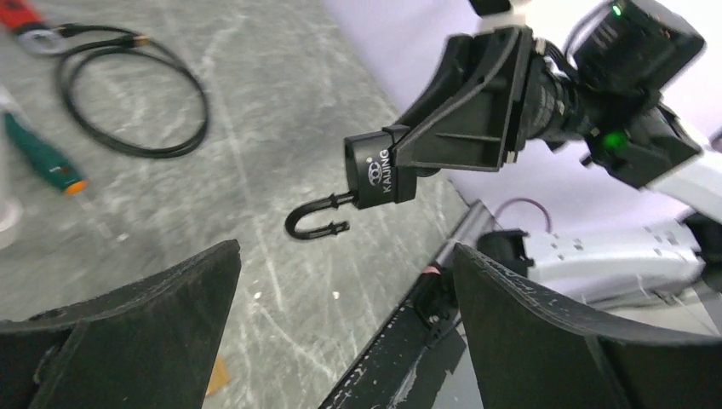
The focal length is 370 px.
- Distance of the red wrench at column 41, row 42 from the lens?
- Roughly 14.4 inches from the viewpoint.
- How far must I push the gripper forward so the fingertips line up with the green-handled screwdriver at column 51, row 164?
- Roughly 5.4 inches.
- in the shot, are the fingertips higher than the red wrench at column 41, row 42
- No.
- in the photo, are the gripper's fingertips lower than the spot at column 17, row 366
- No.
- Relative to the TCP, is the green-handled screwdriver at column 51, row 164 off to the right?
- no
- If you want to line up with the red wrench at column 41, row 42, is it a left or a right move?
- The red wrench at column 41, row 42? left.
